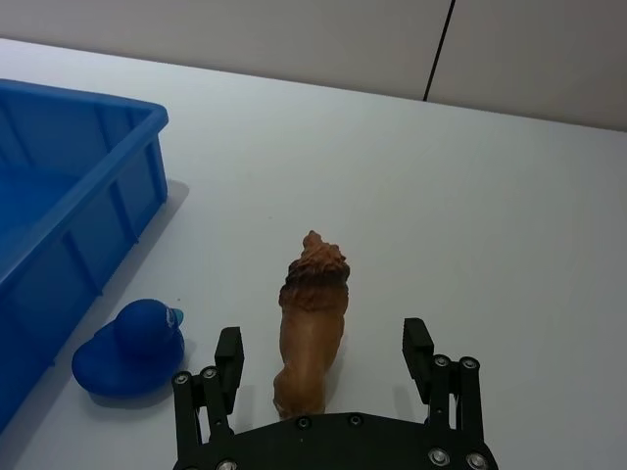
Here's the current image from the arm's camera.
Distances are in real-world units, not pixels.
point column 513, row 19 → point column 101, row 197 length: 17.8 in
point column 505, row 132 distance from point column 504, row 264: 8.8 in
point column 504, row 264 observed depth: 11.7 in
camera distance difference point column 273, row 143 vs point column 101, row 197: 6.7 in
camera-to-point column 500, row 136 distance: 17.4 in
